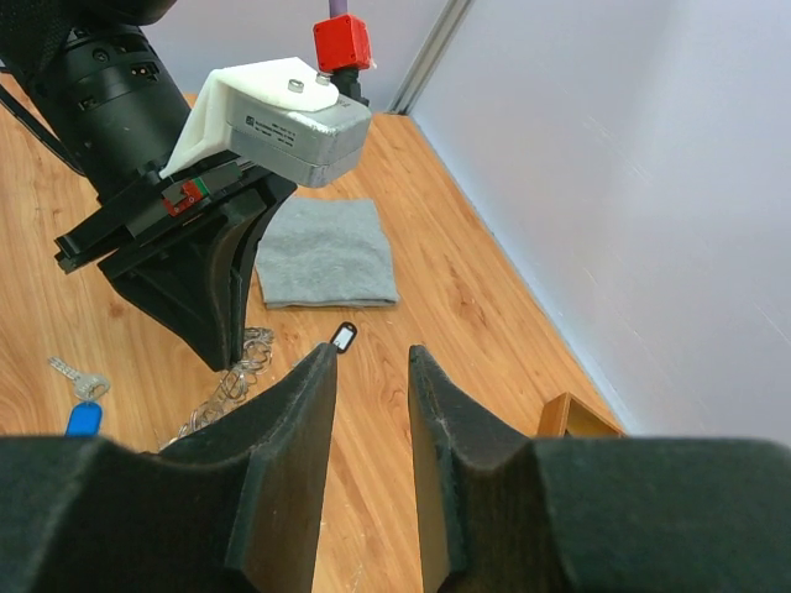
Between the small key and the grey cloth square, which object is the closer one to the gripper's fingertips? Return JSON.
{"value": "small key"}
In the photo, is the blue tag right or left of the grey cloth square? Return JSON.
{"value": "left"}
Does the blue tag have to move farther from or closer to the camera to get to the grey cloth square? Return JSON.
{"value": "farther"}
